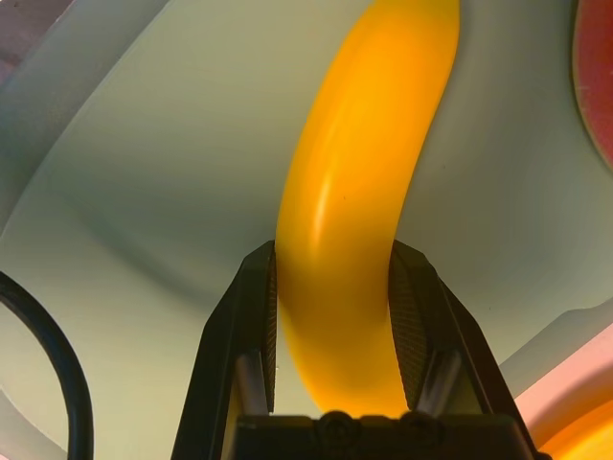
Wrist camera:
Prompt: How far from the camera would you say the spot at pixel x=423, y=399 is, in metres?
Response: 0.089 m.

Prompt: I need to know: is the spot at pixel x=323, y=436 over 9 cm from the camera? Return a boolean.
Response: False

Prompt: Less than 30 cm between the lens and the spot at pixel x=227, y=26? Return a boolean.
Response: True

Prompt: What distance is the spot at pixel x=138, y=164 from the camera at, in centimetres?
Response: 12.3 cm.

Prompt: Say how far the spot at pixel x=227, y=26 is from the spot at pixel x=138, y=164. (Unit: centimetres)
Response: 5.2 cm.

